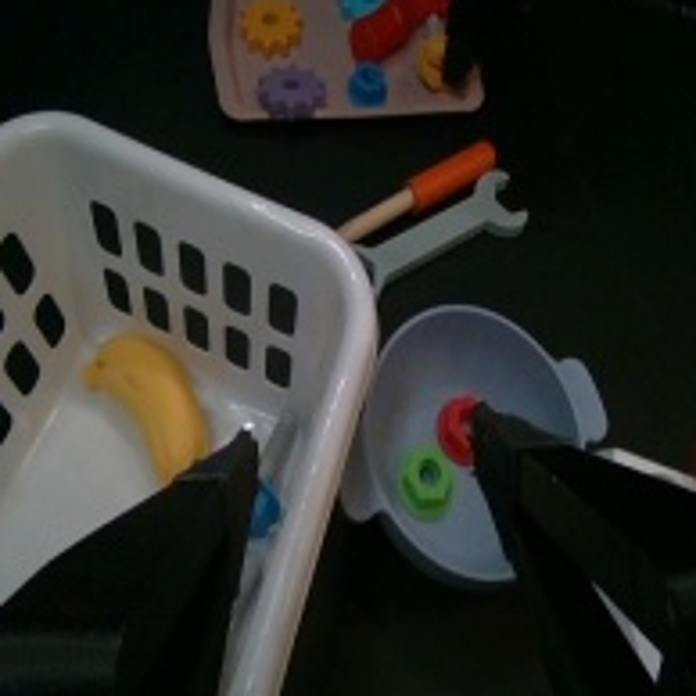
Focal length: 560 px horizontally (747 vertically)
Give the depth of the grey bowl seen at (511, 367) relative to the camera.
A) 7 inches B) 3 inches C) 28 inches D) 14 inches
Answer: D)
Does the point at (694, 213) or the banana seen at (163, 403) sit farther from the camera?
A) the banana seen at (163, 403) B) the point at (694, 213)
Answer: B)
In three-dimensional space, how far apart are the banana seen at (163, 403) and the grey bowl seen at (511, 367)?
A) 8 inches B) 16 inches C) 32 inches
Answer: A)
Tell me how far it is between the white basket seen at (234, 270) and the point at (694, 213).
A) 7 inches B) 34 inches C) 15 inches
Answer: C)
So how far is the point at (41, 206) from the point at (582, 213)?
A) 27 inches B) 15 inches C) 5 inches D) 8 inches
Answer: B)
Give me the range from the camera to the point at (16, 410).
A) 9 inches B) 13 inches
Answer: B)
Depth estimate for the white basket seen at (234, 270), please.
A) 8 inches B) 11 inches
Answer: B)
